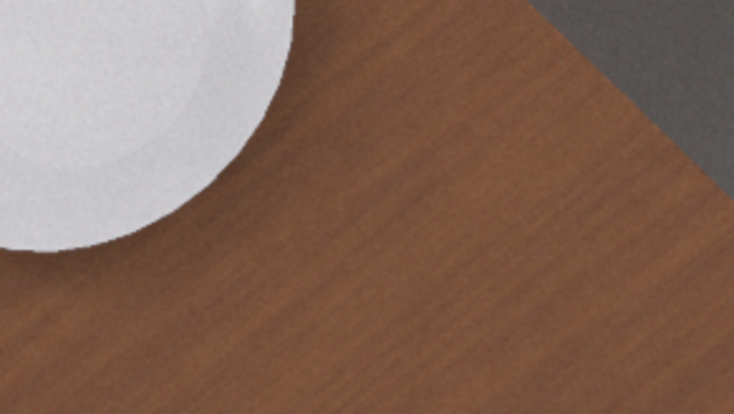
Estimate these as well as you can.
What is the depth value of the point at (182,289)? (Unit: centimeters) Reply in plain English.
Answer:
Depth: 47.8 centimeters.
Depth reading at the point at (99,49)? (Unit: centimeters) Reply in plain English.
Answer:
51.1 centimeters.
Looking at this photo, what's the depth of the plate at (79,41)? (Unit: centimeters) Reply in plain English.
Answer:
It's roughly 51.4 centimeters from the lens.
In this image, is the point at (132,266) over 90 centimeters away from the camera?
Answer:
No.
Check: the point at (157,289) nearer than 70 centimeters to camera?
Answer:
Yes.
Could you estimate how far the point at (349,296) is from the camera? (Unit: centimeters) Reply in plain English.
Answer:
Around 46.6 centimeters.
